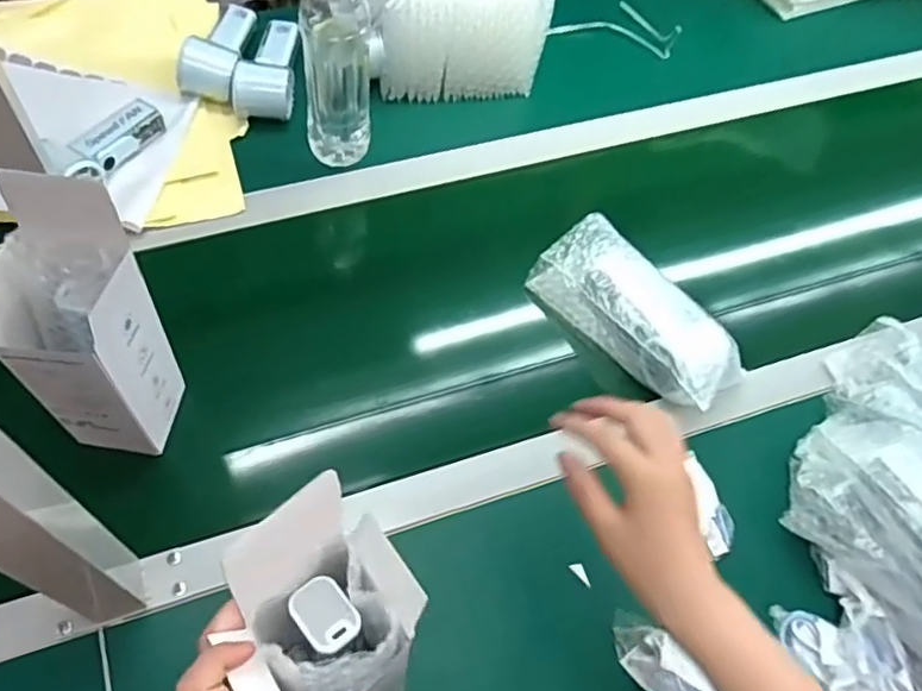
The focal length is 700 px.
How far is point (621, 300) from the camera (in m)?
0.62
